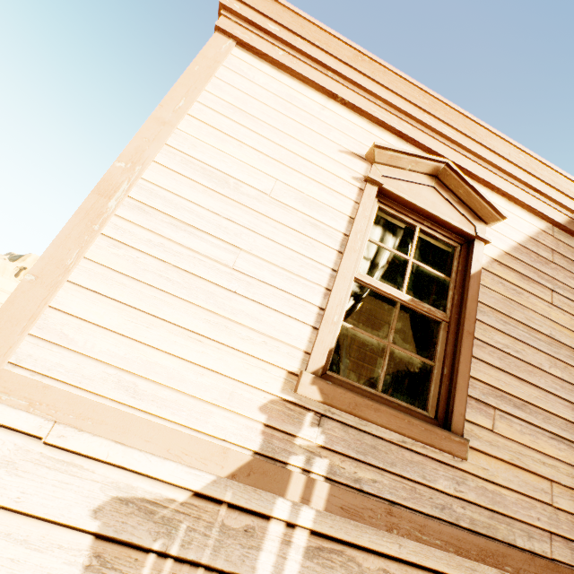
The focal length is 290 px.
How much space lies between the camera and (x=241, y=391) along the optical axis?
173 centimetres

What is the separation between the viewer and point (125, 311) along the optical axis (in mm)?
1676

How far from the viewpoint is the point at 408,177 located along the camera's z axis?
2588 millimetres

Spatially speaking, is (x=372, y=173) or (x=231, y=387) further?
(x=372, y=173)

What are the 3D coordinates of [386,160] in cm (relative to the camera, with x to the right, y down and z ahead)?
(87, -111, 252)

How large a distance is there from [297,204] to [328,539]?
7.09 feet

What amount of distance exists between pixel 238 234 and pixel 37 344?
128cm

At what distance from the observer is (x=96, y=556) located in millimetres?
1351

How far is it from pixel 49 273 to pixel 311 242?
1628 millimetres

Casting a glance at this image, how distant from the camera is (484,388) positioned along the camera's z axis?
221cm

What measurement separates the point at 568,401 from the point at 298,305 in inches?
96.5

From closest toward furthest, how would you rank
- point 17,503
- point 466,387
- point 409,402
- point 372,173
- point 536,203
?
1. point 17,503
2. point 466,387
3. point 409,402
4. point 372,173
5. point 536,203

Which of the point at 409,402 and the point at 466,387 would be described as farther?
the point at 409,402

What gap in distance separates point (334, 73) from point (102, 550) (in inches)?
145

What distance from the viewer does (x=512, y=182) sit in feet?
9.52

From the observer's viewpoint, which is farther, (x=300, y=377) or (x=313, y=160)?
(x=313, y=160)

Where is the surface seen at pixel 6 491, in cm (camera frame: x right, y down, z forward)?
(-130, 95, 133)

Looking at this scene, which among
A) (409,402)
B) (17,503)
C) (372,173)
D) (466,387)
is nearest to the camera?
(17,503)

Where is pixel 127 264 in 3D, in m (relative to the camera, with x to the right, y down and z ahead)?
(-0.97, -0.14, 1.75)

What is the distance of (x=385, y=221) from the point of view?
8.85ft

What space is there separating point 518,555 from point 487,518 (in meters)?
0.28

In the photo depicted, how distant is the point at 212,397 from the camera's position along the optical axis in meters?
1.67

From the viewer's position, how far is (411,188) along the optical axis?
2.58m
